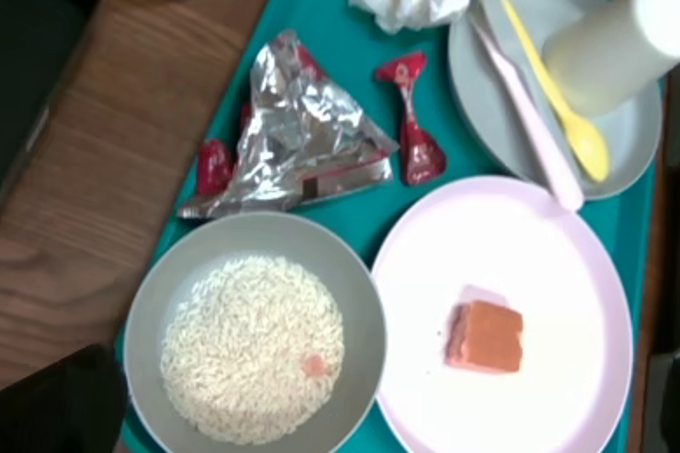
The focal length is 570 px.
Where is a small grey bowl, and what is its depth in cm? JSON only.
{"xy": [259, 233], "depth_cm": 29.8}
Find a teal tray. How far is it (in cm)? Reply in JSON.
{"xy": [345, 39], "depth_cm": 37.8}
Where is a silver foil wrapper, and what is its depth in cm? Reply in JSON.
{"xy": [313, 146], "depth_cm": 31.9}
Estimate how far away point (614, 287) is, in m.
0.381
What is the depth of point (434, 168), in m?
0.360
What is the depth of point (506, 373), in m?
0.330
